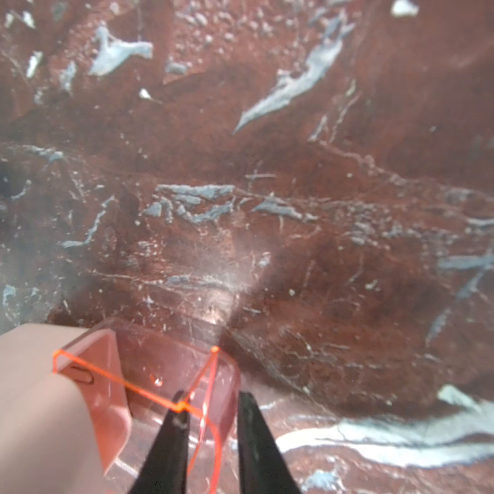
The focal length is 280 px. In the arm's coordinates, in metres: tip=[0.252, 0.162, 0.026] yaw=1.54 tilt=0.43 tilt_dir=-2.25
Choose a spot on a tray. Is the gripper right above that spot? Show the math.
Tray: at (164, 368)
Spot straight below the gripper: (225, 379)
Error right in the image ≈ -0.026 m
Error up in the image ≈ -0.001 m
Image right, in the arm's axes = (cos(yaw), sin(yaw)) = (cos(1.54), sin(1.54)) = (0.031, 1.000)
Image up, in the arm's axes = (-sin(yaw), cos(yaw)) = (-1.000, 0.031)
Move = error right × image right + error up × image up = -0.026 × (0.031, 1.000) + (-0.001) × (-1.000, 0.031) = (0.000, -0.026) m
New position = tip + move = (0.252, 0.162) + (0.000, -0.026) = (0.252, 0.136) m
Distance to move = √(0.000² + (-0.026)²) = 0.026 m
Lined up (within 0.02 m)? 0.026 ≥ 0.02, so no
